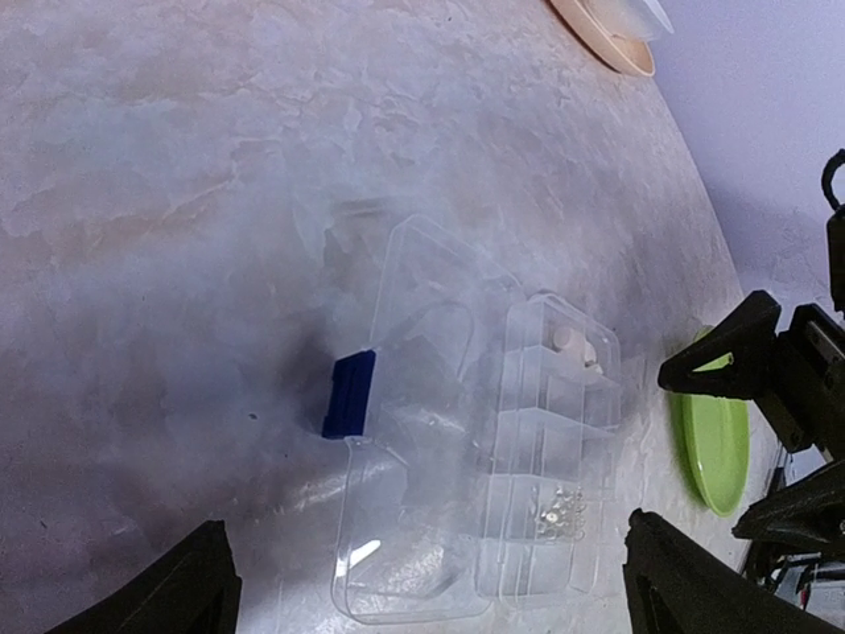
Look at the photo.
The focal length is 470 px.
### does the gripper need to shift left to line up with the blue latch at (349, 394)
yes

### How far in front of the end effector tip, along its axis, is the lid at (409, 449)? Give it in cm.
5.7

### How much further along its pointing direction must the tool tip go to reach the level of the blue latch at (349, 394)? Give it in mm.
47

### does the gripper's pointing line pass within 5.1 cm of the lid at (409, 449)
yes

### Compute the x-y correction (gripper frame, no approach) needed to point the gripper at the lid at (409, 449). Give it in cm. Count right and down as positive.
[-0.6, 2.1]

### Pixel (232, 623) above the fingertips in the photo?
no

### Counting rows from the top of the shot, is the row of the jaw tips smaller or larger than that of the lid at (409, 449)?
larger

